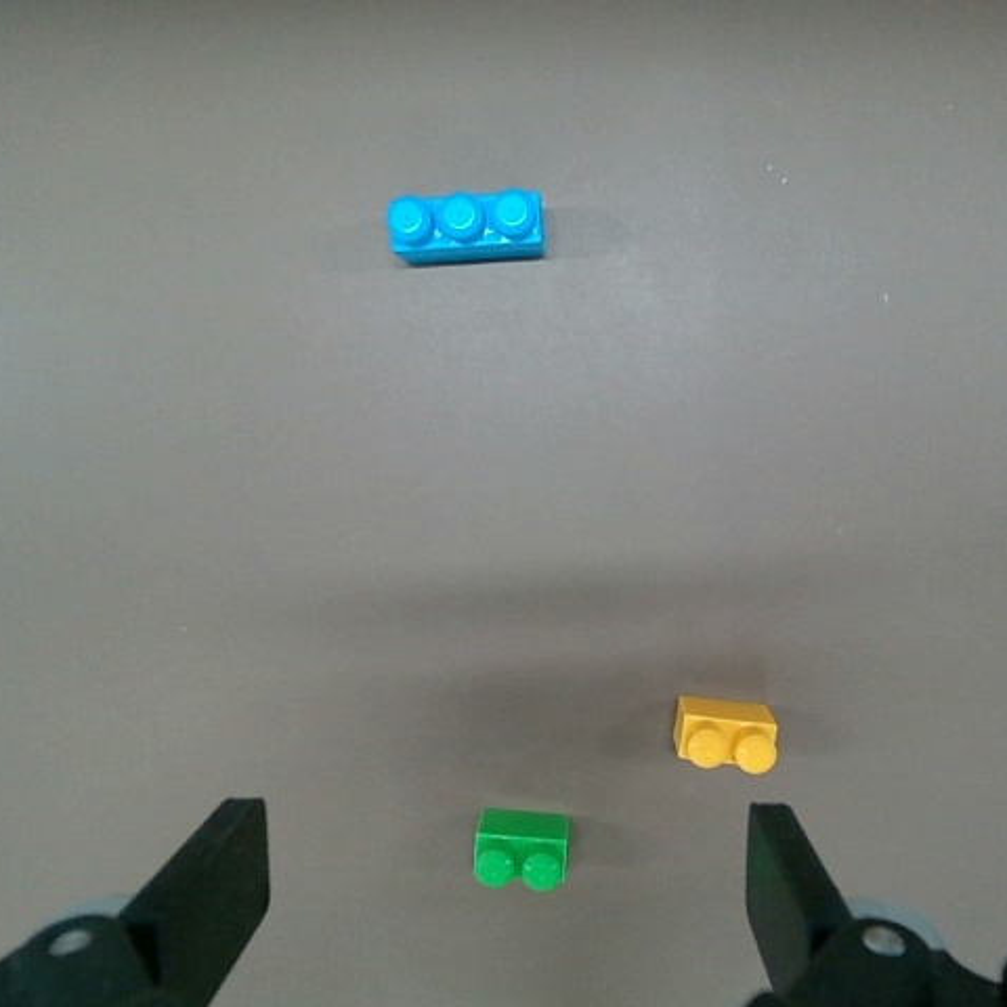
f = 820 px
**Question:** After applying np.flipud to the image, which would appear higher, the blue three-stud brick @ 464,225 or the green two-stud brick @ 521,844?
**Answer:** The green two-stud brick

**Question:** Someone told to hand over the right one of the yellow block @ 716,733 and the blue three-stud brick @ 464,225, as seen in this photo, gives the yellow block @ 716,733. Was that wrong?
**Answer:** No

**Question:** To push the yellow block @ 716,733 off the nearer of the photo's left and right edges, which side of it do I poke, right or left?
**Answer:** Left

